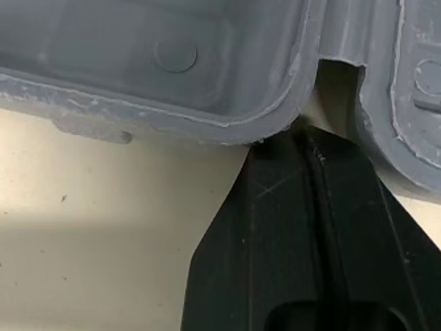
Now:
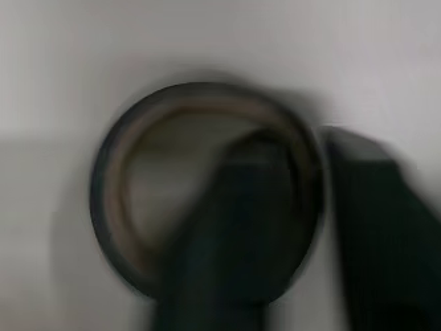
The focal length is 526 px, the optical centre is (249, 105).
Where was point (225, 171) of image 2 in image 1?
on the gripper
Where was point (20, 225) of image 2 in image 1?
out of view
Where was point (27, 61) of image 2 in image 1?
out of view
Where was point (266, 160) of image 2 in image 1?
on the gripper
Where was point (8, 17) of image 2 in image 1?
out of view
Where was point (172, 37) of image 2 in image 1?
out of view
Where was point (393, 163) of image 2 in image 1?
on the gripper
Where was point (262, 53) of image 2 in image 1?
out of view
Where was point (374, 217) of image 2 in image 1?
on the gripper
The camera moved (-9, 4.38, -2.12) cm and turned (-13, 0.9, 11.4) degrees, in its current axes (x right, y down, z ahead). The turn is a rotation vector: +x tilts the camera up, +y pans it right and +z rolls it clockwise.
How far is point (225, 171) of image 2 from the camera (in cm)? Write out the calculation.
Match in image 1: it moves with the camera, so can't triangulate
Estimated depth ≈ 8.0 cm
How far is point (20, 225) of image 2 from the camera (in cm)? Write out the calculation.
Match in image 1: out of view, so can't triangulate
Estimated depth ≈ 9.0 cm
